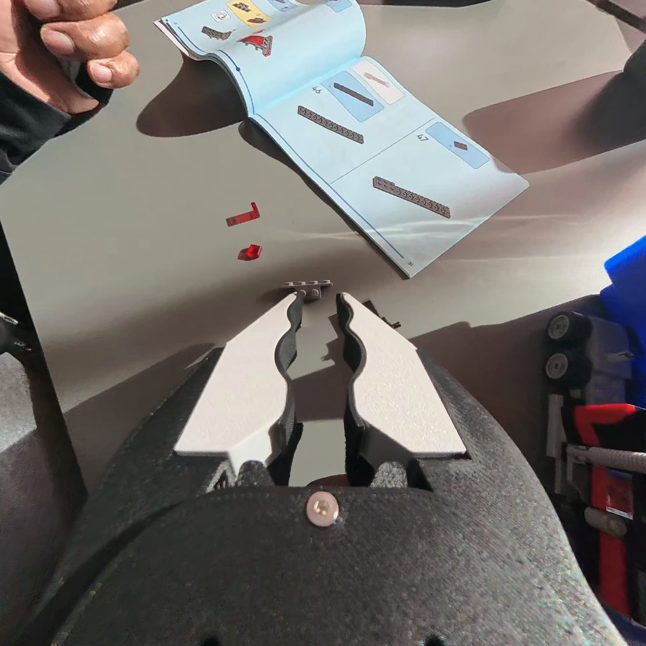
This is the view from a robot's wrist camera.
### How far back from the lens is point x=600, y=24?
Roughly 27.0 centimeters from the viewpoint.

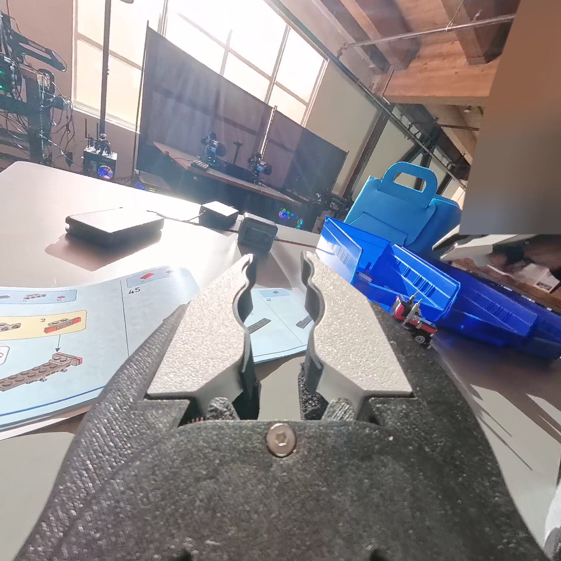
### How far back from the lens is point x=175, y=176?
Roughly 221.7 centimeters from the viewpoint.

